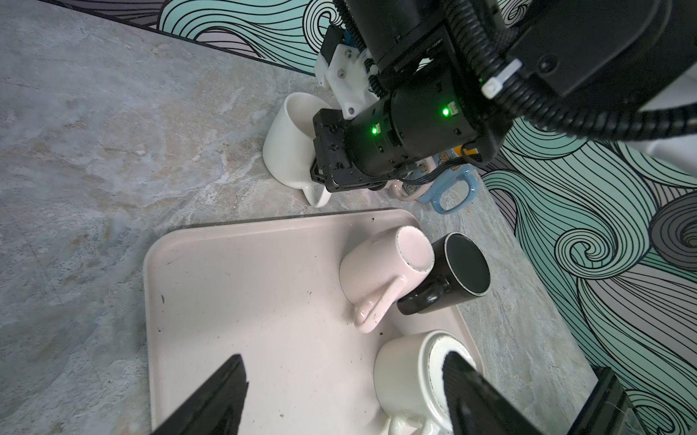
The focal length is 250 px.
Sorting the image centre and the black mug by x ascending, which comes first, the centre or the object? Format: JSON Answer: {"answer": "the centre"}
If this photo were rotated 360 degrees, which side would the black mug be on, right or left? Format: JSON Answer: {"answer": "right"}
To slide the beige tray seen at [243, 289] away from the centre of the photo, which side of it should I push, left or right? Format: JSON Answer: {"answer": "right"}
